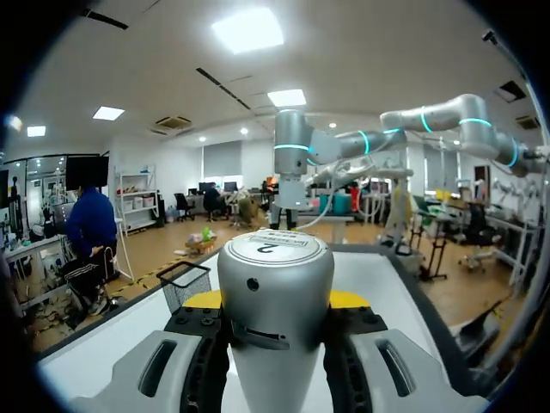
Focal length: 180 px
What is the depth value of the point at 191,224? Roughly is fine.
4.4 m
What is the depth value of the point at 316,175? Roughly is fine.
1.7 m
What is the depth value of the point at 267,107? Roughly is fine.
3.3 m
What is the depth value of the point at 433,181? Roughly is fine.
3.3 m
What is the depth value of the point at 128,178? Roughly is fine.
3.4 m
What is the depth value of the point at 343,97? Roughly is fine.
2.7 m
